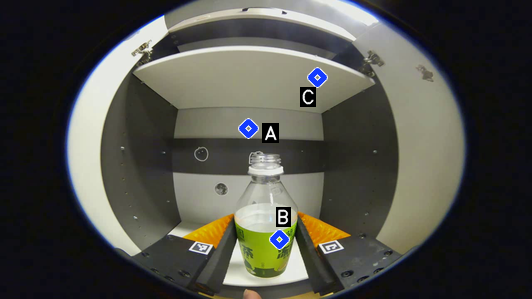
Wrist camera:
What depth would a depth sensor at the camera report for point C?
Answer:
22.6 cm
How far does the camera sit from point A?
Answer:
39.5 cm
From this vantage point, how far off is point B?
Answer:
9.2 cm
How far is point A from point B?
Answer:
35.1 cm
